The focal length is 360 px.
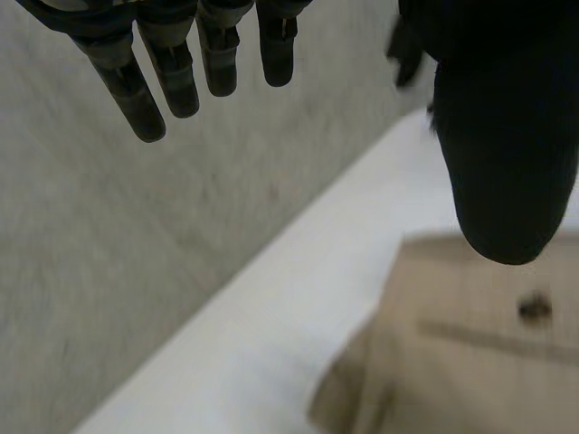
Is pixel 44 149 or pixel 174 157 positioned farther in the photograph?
pixel 174 157

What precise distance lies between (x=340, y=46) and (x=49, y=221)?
0.68 metres

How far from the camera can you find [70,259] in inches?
20.20

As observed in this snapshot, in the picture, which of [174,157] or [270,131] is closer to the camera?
[174,157]

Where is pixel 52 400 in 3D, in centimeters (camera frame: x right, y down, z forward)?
(-33.7, 25.5, 49.8)

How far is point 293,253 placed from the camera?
1.903 feet

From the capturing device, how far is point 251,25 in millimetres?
680

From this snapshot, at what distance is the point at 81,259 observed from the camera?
0.52 metres

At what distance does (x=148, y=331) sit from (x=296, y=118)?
485 mm

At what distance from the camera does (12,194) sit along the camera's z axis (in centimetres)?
47.8

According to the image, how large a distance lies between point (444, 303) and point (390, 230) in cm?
16.8

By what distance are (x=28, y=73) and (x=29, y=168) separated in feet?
0.44

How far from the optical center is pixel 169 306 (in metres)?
0.59

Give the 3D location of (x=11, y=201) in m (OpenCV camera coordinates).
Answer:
(-0.379, -0.026, 0.478)

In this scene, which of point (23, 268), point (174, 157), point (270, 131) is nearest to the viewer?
point (23, 268)

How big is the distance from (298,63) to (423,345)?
2.064 feet

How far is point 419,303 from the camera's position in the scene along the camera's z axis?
1.056 ft

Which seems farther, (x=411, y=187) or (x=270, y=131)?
(x=270, y=131)

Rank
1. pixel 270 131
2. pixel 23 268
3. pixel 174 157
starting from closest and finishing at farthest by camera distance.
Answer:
pixel 23 268, pixel 174 157, pixel 270 131

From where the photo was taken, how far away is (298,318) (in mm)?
417

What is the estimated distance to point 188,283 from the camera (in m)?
0.61

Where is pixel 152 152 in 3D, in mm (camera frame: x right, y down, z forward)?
(-225, -111, 578)

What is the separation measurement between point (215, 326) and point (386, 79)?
714 millimetres
